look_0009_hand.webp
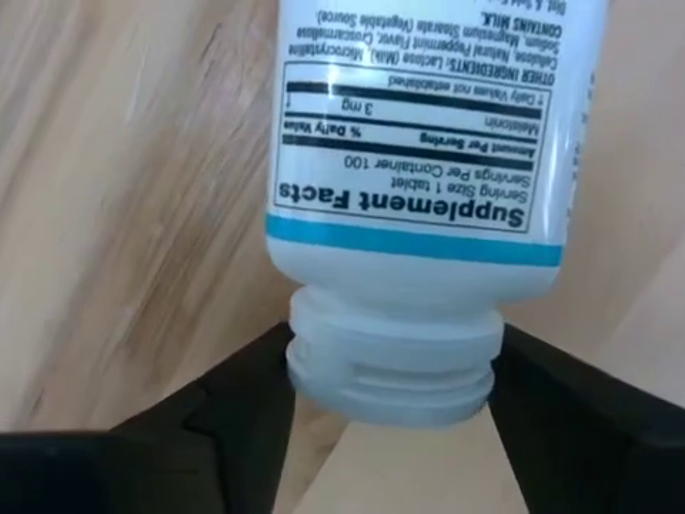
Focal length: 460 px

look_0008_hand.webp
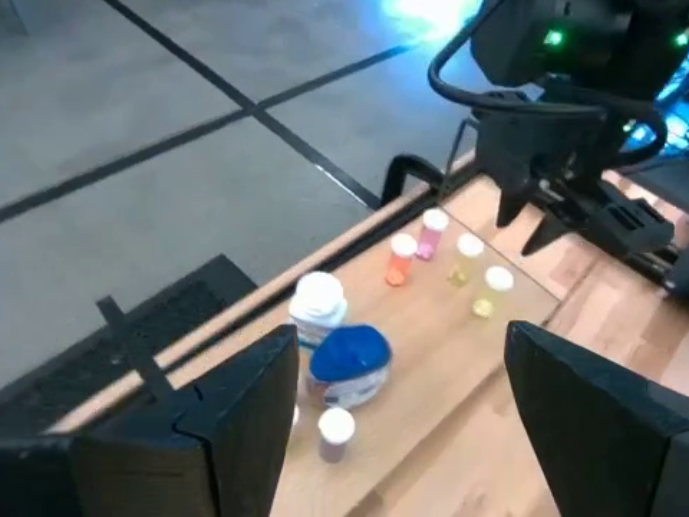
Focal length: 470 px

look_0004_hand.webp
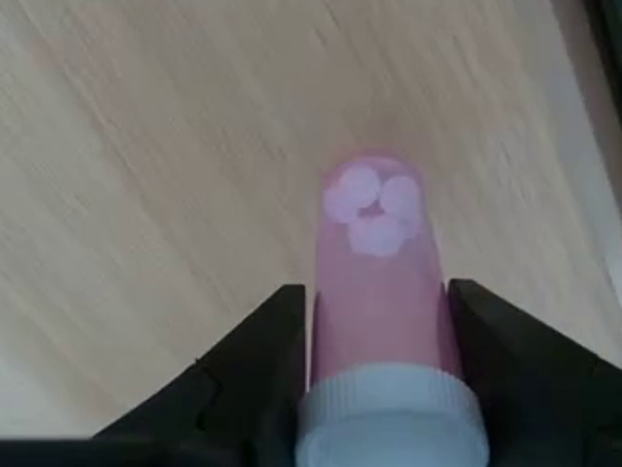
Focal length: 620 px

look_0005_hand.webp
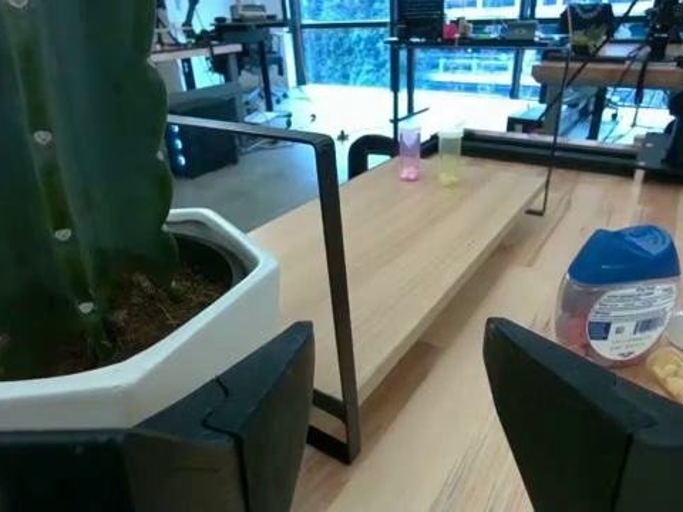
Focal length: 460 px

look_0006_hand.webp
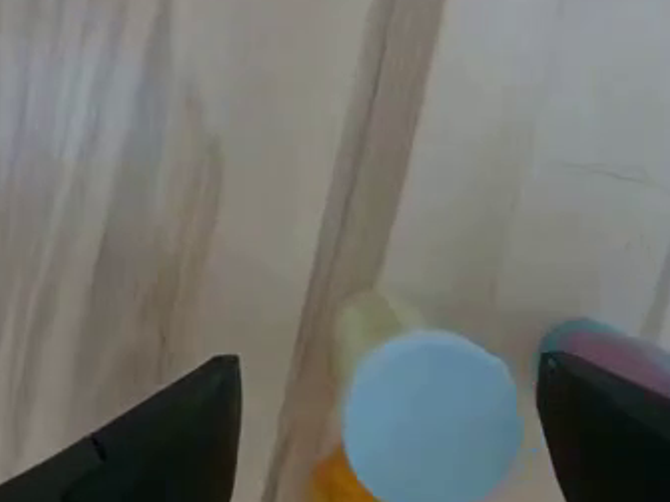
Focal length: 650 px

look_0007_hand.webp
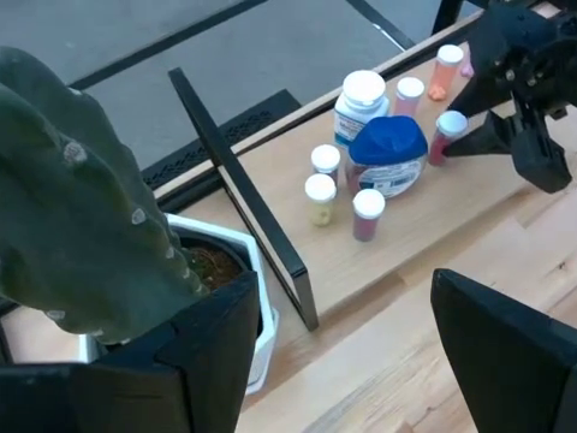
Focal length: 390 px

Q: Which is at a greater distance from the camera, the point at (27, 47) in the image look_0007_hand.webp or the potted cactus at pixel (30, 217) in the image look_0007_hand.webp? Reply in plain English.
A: Depth comparison of the point at (27, 47) in the image look_0007_hand.webp and the potted cactus at pixel (30, 217) in the image look_0007_hand.webp: the farther is the point at (27, 47) in the image look_0007_hand.webp.
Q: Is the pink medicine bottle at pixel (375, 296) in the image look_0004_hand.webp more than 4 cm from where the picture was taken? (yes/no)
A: yes
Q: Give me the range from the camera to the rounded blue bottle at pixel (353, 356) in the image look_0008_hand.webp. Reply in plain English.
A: The camera is separated from the rounded blue bottle at pixel (353, 356) in the image look_0008_hand.webp by 36.9 cm.
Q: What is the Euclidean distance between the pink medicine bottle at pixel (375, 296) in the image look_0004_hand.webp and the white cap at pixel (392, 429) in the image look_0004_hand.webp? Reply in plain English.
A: The white cap at pixel (392, 429) in the image look_0004_hand.webp lies at a distance from the pink medicine bottle at pixel (375, 296) in the image look_0004_hand.webp of about 2.2 cm.
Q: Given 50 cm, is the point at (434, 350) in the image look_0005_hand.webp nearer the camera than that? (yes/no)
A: yes
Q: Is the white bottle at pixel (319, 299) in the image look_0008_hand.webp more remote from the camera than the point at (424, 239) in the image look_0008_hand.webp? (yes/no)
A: no
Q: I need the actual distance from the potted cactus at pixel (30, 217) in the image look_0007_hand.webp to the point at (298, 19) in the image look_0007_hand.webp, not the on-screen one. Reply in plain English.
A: Taking depth into account, the potted cactus at pixel (30, 217) in the image look_0007_hand.webp and the point at (298, 19) in the image look_0007_hand.webp are 201.0 cm apart.
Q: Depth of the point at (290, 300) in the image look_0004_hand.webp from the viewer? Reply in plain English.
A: The estimated depth of the point at (290, 300) in the image look_0004_hand.webp from the camera is 9.8 cm.
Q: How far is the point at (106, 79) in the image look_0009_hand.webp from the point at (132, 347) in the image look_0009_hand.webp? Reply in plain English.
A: distance from the point at (106, 79) in the image look_0009_hand.webp to the point at (132, 347) in the image look_0009_hand.webp is roughly 6.2 cm
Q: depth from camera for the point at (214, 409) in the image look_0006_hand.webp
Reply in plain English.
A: The camera sees the point at (214, 409) in the image look_0006_hand.webp at a depth of 8.6 cm.
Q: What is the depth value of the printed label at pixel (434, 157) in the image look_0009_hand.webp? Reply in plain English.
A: The depth of the printed label at pixel (434, 157) in the image look_0009_hand.webp is 6.4 cm.
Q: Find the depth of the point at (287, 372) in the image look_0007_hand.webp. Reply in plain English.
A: The depth of the point at (287, 372) in the image look_0007_hand.webp is 37.8 cm.
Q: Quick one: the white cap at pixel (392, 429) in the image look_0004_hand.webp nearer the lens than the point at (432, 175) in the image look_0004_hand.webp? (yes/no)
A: yes
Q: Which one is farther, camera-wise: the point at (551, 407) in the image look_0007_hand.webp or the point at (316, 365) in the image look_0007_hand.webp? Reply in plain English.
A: Of the point at (551, 407) in the image look_0007_hand.webp and the point at (316, 365) in the image look_0007_hand.webp, the more distant from the viewpoint is the point at (316, 365) in the image look_0007_hand.webp.
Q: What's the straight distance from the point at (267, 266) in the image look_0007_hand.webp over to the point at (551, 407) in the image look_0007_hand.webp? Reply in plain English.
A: The point at (267, 266) in the image look_0007_hand.webp and the point at (551, 407) in the image look_0007_hand.webp sit about 37.5 cm from each other.
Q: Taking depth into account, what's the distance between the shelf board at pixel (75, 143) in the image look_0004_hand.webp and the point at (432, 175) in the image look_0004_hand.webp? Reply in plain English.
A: Measured point to point, the shelf board at pixel (75, 143) in the image look_0004_hand.webp and the point at (432, 175) in the image look_0004_hand.webp are 7.7 cm apart.
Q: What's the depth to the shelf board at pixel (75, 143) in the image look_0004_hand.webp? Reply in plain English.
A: The shelf board at pixel (75, 143) in the image look_0004_hand.webp is at a depth of 12.9 cm.
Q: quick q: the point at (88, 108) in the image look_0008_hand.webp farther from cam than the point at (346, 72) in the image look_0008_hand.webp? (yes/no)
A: no
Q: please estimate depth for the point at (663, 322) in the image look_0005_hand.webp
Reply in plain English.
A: Looking through the camera, the point at (663, 322) in the image look_0005_hand.webp is about 29.4 cm away.
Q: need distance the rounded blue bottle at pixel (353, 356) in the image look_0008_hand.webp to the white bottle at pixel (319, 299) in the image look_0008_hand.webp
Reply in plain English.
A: The white bottle at pixel (319, 299) in the image look_0008_hand.webp lies at a distance from the rounded blue bottle at pixel (353, 356) in the image look_0008_hand.webp of about 6.3 cm.
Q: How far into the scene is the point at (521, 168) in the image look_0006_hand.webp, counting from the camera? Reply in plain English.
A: Judging by eye, the point at (521, 168) in the image look_0006_hand.webp is 15.1 cm from the camera.
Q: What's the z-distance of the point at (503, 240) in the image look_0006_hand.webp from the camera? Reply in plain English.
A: Relative to the camera, the point at (503, 240) in the image look_0006_hand.webp sits at a depth of 15.3 cm.
